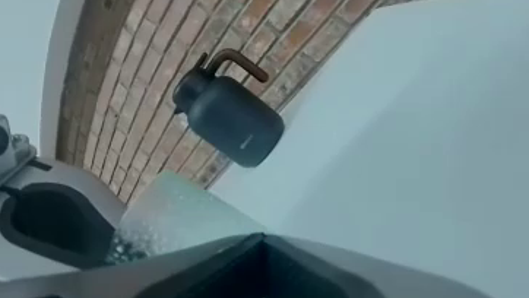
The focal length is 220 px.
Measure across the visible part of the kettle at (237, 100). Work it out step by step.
Actual span: about 17.6 cm
Opposite edges: (206, 142), (261, 69)
Apparent span = sqrt((261 - 206)^2 + (142 - 69)^2) = 91 px
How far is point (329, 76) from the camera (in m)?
0.419
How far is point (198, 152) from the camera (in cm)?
71.0
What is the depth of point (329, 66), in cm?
47.0
